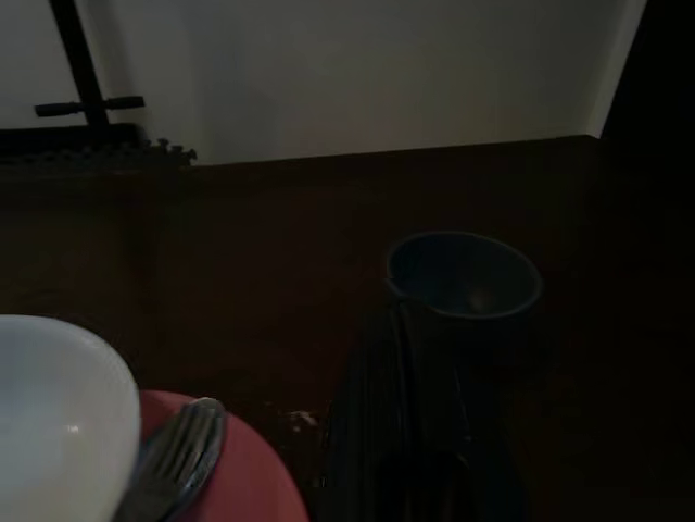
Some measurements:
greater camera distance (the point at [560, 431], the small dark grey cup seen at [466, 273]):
small dark grey cup seen at [466, 273]
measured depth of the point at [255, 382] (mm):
264
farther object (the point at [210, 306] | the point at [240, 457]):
point at [210, 306]
